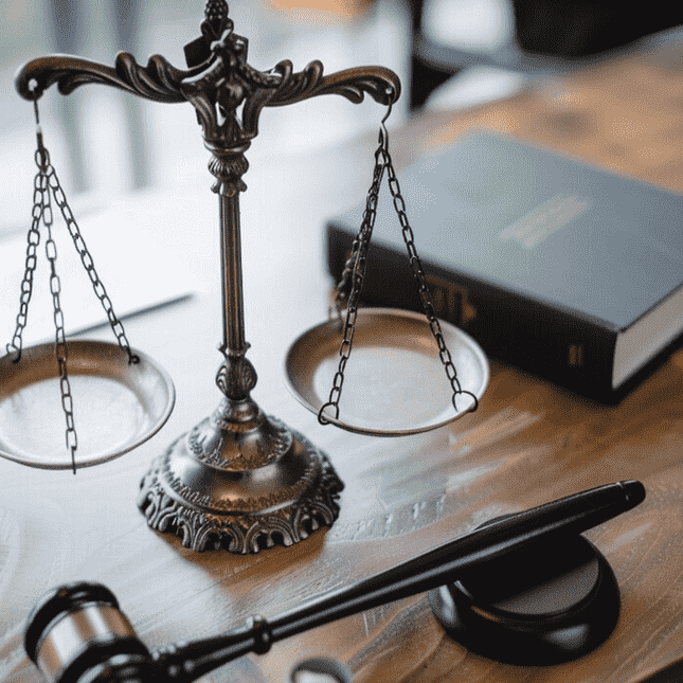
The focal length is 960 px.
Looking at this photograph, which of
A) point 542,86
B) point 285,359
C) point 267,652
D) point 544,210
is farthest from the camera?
point 542,86

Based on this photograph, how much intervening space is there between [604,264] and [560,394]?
125 millimetres

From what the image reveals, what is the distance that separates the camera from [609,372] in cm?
81

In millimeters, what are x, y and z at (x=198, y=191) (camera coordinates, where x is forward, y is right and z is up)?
(1194, -179, 188)

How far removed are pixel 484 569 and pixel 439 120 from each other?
881 millimetres

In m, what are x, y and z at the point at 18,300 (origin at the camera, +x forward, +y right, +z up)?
(0.97, -0.33, 0.04)

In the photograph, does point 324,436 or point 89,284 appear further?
point 89,284

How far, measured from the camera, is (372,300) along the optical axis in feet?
3.17

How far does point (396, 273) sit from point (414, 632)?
0.39m

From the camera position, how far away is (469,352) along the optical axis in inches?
29.0

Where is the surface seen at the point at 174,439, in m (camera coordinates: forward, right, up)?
(0.76, -0.13, -0.08)

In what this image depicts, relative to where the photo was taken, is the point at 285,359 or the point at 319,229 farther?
the point at 319,229

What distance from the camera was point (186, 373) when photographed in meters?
0.87

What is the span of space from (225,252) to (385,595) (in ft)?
0.77

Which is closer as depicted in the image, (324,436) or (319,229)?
(324,436)

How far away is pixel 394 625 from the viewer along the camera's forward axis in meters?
0.63

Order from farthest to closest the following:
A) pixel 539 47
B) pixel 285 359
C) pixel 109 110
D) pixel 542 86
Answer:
1. pixel 109 110
2. pixel 539 47
3. pixel 542 86
4. pixel 285 359

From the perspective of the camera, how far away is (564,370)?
2.76ft

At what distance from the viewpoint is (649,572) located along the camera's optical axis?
0.68 m

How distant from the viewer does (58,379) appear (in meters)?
0.71

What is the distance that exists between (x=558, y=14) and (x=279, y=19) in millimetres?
1038

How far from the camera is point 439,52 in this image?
2.29m

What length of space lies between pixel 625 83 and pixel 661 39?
11.4 inches
